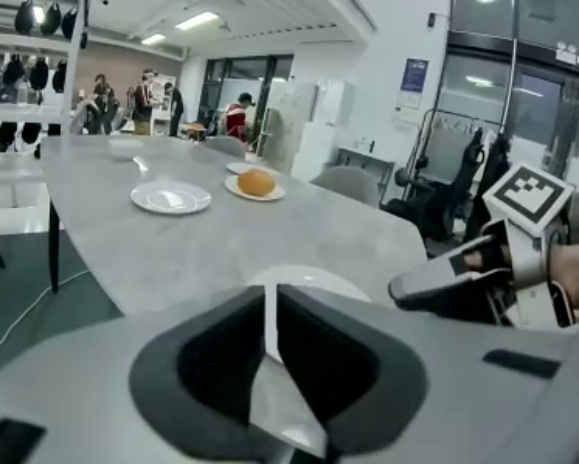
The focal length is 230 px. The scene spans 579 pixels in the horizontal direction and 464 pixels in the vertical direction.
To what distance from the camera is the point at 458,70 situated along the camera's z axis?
228.8 cm

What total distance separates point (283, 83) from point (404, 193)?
2.491m

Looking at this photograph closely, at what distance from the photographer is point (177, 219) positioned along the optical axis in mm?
370

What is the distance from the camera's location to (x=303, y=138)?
124.65 inches

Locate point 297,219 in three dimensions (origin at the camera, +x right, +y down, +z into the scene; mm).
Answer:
(16, -25, 490)

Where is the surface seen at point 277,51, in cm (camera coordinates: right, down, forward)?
(-19.8, -343.7, 363.6)

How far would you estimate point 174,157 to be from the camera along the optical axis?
702mm

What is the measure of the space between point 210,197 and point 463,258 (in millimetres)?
421

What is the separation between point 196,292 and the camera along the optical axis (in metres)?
0.250

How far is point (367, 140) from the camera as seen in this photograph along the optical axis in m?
3.073

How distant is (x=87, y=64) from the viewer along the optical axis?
10.426ft

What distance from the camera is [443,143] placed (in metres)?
2.591

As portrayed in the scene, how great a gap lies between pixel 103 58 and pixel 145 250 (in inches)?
246.32

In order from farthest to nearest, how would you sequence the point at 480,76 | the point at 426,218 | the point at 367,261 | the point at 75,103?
1. the point at 75,103
2. the point at 480,76
3. the point at 426,218
4. the point at 367,261

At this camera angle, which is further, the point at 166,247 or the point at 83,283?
the point at 83,283

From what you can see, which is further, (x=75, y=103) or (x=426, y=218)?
(x=75, y=103)

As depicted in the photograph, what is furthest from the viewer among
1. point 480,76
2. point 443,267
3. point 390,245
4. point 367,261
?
point 480,76

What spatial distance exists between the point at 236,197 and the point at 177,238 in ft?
0.717

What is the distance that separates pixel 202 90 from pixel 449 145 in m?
5.274

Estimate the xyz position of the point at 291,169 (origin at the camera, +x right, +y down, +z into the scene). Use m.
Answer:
(0.030, -0.941, 3.488)

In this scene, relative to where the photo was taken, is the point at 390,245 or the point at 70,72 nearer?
the point at 390,245

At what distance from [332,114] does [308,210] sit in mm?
2944

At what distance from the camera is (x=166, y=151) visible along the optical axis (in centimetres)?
75.8
